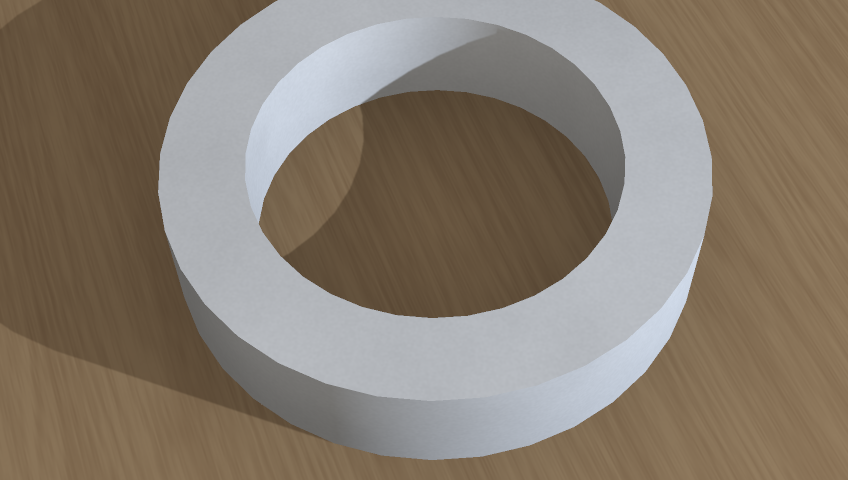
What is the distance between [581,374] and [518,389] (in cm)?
1.3

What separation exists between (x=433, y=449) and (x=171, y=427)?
5.2 cm

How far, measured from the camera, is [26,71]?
0.320 meters

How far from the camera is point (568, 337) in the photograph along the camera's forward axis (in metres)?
0.249

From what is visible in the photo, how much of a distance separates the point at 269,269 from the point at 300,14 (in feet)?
0.217

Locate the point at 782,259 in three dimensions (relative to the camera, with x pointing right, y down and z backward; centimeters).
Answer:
(7.5, 0.4, -28.7)

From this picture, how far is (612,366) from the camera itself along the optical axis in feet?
0.834

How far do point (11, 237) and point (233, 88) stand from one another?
5.8cm

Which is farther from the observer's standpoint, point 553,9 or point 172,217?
point 553,9

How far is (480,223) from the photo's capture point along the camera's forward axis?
0.293 metres

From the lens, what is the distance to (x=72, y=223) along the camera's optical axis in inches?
11.60

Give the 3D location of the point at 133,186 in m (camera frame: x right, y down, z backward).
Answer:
(-0.064, -0.012, -0.300)

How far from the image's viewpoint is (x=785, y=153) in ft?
0.995

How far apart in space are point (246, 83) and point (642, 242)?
0.089 m

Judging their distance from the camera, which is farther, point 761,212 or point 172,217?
point 761,212

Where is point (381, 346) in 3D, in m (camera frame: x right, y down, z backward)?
(-0.008, 0.019, -0.249)

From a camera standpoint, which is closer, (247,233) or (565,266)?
(247,233)

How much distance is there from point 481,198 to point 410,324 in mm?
54

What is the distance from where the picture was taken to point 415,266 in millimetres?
287

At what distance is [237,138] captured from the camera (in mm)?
277

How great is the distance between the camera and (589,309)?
25.3 centimetres
